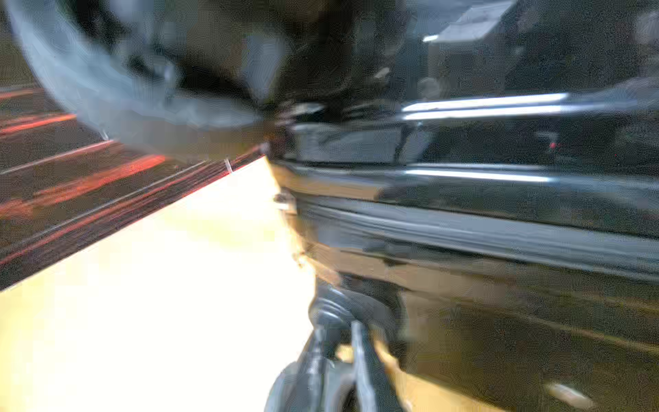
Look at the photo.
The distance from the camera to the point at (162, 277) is 12.4 in.
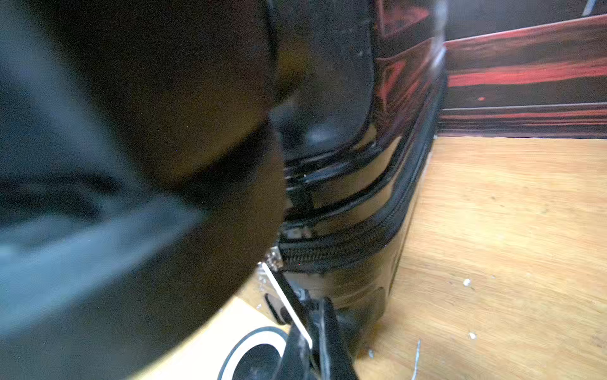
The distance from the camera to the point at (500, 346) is 6.2 in.
